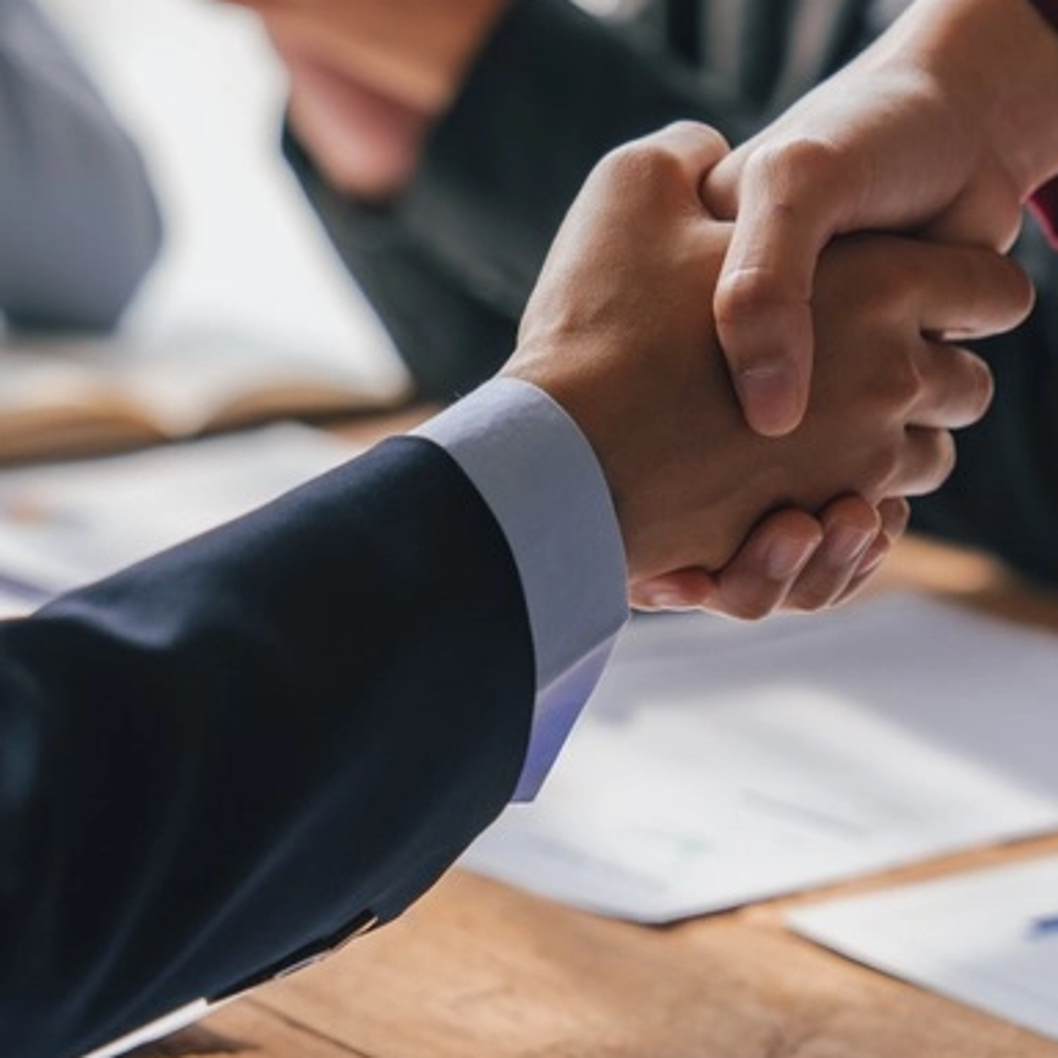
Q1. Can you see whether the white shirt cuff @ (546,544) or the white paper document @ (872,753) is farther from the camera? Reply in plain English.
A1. Looking at the white shirt cuff @ (546,544) and the white paper document @ (872,753), the one further back is the white paper document.

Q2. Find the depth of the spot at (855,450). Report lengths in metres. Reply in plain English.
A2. The spot at (855,450) lies at roughly 0.978 metres from the camera.

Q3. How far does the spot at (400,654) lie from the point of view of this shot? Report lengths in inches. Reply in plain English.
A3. The distance between the lens and the spot at (400,654) is 33.2 inches.

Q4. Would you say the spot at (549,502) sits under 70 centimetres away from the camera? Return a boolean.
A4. False

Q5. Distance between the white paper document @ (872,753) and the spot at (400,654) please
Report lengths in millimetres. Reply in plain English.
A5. Measured in 3D, the distance from the white paper document @ (872,753) to the spot at (400,654) is 265 millimetres.

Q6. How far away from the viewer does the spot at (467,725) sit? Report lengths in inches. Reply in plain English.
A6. Along the camera's viewing axis, the spot at (467,725) is 33.6 inches out.

